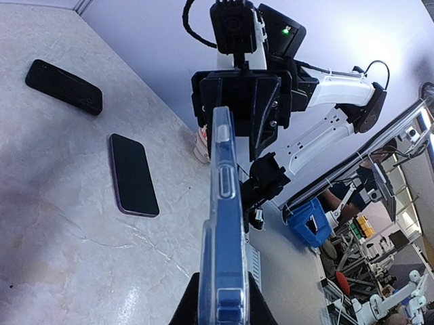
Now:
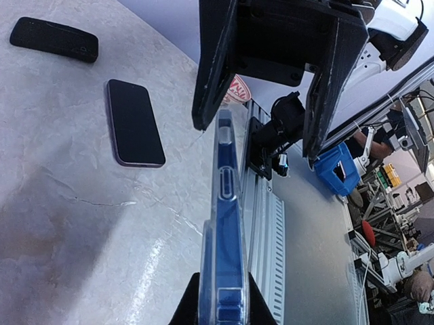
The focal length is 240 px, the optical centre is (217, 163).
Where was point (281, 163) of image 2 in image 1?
[256, 218]
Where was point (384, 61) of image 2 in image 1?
[351, 124]
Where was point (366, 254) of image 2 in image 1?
[339, 300]
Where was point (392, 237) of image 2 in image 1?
[367, 285]
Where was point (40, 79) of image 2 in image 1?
[52, 124]
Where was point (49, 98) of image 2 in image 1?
[60, 144]
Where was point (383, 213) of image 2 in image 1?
[357, 263]
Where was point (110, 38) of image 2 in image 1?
[111, 92]
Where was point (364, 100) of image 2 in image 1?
[335, 158]
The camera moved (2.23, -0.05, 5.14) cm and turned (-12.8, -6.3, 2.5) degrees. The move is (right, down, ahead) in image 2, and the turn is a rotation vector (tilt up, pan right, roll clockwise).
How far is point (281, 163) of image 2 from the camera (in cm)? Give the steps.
Same point in image 1: (256, 218)
Lens distortion: small
With the camera's turn undone = (256, 218) rotated by (12.8, 6.3, -2.5) degrees = (284, 162)
Parallax in x = 284 - 281 = 3 px, too small to triangulate
Depth ≈ 57.7 cm
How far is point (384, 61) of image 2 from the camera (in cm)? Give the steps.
Same point in image 1: (351, 124)
Lens distortion: too large to triangulate
Depth ≈ 35.5 cm
